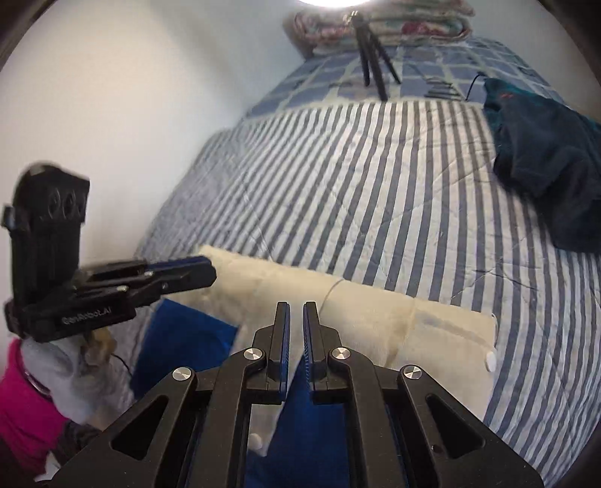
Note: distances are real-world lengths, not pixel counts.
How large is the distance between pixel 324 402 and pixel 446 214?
23.9 cm

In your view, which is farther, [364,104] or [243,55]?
[243,55]

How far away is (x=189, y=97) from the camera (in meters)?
0.519

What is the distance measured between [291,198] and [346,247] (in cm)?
12.7

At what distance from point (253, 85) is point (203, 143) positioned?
341mm

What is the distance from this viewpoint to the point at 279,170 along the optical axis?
1.243 feet

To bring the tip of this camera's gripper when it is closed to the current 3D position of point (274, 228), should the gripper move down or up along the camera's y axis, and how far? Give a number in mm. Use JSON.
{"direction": "up", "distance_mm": 64}

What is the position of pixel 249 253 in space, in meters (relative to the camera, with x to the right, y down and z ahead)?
(-0.061, 0.006, 0.307)

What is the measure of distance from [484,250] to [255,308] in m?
0.235

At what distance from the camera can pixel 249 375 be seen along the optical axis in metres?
0.066

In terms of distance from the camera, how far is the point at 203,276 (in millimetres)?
146

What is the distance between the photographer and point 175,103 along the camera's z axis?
493 millimetres

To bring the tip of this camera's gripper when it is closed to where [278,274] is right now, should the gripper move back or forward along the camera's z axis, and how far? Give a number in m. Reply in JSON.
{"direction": "forward", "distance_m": 0.081}

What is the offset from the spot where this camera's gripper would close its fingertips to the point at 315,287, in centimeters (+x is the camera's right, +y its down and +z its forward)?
(1.6, -0.3, 6.5)

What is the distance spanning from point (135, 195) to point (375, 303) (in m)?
0.579

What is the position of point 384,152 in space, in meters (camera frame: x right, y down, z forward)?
(0.133, -0.144, 0.306)

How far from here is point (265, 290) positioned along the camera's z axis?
0.662 ft

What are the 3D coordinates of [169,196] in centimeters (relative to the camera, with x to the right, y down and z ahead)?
(-33.0, -13.8, 53.2)

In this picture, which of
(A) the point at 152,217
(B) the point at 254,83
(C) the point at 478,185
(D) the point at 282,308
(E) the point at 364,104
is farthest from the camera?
(B) the point at 254,83

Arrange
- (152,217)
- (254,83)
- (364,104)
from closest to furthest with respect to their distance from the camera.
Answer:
(364,104) < (152,217) < (254,83)

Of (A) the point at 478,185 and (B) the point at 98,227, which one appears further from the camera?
(B) the point at 98,227

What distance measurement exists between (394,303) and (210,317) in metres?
0.167

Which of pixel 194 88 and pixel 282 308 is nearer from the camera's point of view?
pixel 282 308

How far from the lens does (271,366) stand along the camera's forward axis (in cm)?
6.9

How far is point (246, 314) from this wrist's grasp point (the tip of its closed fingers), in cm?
8.5

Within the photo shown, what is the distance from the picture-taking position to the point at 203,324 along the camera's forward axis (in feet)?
0.668

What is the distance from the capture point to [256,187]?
0.380 meters
